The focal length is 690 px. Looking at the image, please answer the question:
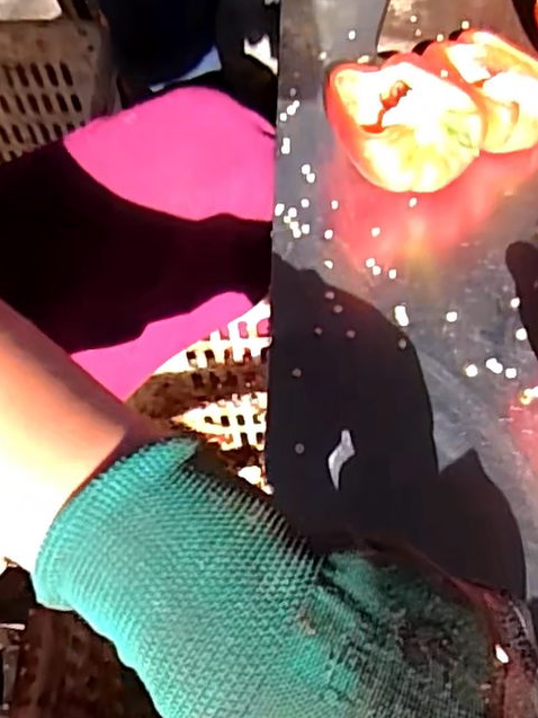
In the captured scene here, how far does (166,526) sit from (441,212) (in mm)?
352

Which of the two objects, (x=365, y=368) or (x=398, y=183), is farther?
(x=398, y=183)

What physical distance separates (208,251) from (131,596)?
0.329 metres

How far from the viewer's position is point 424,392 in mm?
369

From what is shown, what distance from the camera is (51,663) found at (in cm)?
41.4

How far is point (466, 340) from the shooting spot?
0.388 meters

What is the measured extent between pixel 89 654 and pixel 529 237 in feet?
1.320

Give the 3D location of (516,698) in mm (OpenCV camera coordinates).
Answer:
(63, 87, 170)

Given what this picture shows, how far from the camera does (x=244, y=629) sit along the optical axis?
170mm

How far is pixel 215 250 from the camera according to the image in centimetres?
48.1

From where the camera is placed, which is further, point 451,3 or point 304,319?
point 451,3

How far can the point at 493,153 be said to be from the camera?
46.9 cm

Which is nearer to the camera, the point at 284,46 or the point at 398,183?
the point at 398,183

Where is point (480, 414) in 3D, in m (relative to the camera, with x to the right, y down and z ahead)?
(0.113, 0.030, 0.362)

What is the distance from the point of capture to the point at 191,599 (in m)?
0.175

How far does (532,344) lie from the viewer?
38.8 centimetres

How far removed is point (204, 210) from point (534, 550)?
274 millimetres

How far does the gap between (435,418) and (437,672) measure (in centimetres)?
20.4

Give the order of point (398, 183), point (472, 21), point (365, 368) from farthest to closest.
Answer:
point (472, 21), point (398, 183), point (365, 368)

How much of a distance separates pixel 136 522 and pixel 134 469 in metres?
0.015

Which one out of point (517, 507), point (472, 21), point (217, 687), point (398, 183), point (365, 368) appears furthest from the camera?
point (472, 21)

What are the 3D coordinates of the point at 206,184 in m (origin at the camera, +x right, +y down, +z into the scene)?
(-0.037, -0.107, 0.436)

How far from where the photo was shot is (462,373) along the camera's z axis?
1.239 feet
